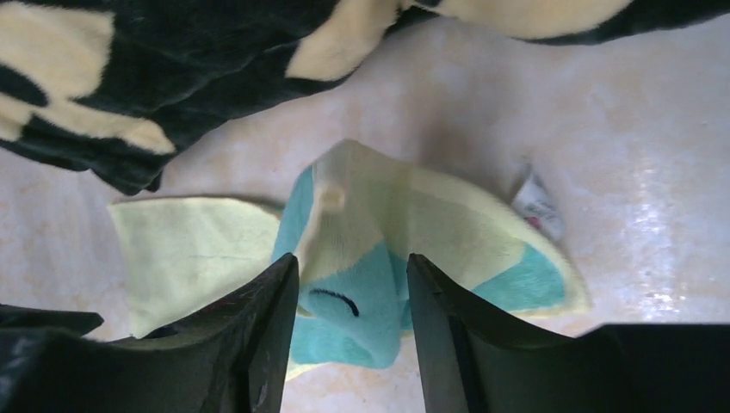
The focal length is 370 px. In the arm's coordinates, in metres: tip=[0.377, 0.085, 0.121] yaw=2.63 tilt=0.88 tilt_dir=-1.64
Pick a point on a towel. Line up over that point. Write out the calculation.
Towel: at (350, 245)
Where the gripper would land: (374, 251)
Error right in the picture ≈ -0.009 m
Error up in the picture ≈ 0.003 m
Picture right, in the arm's axes = (cos(yaw), sin(yaw)) = (cos(2.63), sin(2.63)) = (-0.872, 0.490)
Picture up, in the arm's axes = (-sin(yaw), cos(yaw)) = (-0.490, -0.872)
Move = error right × picture right + error up × picture up = -0.009 × (-0.872, 0.490) + 0.003 × (-0.490, -0.872) = (0.006, -0.007) m
Target = tip + move = (0.377, 0.085) + (0.006, -0.007) = (0.383, 0.078) m
Distance to move = √(0.006² + (-0.007)²) = 0.009 m
Lined up to begin with (within 0.02 m)? 0.009 < 0.02, so yes
